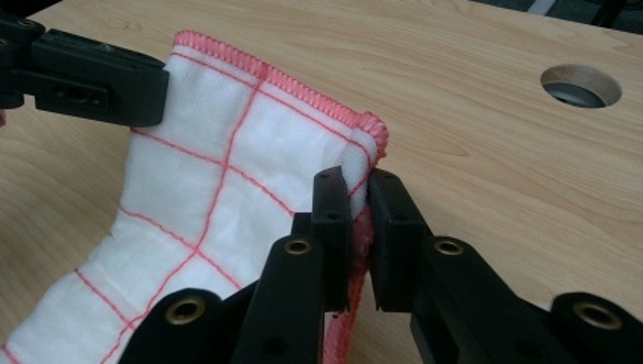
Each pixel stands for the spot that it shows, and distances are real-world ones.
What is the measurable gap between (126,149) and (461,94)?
249 mm

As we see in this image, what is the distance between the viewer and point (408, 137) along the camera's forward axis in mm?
220

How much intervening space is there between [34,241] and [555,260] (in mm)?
294

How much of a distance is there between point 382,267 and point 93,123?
0.910 feet

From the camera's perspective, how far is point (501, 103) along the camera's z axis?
0.757ft

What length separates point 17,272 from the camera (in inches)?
7.39

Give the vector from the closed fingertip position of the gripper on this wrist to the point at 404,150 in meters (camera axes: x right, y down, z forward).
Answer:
(0.045, -0.026, 0.101)

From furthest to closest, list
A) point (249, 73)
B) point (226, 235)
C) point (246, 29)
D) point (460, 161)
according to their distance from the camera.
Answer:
1. point (246, 29)
2. point (460, 161)
3. point (226, 235)
4. point (249, 73)

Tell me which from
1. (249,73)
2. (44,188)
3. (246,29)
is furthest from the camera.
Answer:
(246,29)

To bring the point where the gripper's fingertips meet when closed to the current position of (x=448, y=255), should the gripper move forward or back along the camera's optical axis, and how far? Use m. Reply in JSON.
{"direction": "back", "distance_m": 0.044}

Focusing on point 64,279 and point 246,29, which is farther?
point 246,29

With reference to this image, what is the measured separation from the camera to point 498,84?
244mm

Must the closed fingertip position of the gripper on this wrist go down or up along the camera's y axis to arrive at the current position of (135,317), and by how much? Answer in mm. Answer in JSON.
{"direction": "down", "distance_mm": 59}

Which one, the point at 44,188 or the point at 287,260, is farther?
the point at 44,188

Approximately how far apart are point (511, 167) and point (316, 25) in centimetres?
22.4

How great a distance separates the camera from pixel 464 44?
27.7cm

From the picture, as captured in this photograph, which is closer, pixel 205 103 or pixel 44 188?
pixel 205 103

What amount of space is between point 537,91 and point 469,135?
0.070 m

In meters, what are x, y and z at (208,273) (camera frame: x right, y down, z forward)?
(-0.057, 0.047, 0.168)

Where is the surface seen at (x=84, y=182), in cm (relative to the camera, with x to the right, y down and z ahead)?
(-16.3, 0.1, 22.5)

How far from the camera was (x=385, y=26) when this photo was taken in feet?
1.002

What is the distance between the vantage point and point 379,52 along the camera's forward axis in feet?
0.926

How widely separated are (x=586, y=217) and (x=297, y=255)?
0.181 metres

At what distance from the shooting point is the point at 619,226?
16.9cm

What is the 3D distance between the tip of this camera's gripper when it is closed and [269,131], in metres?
0.039

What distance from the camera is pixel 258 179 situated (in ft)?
0.440

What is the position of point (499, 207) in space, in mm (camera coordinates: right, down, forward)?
(99, 14, 183)
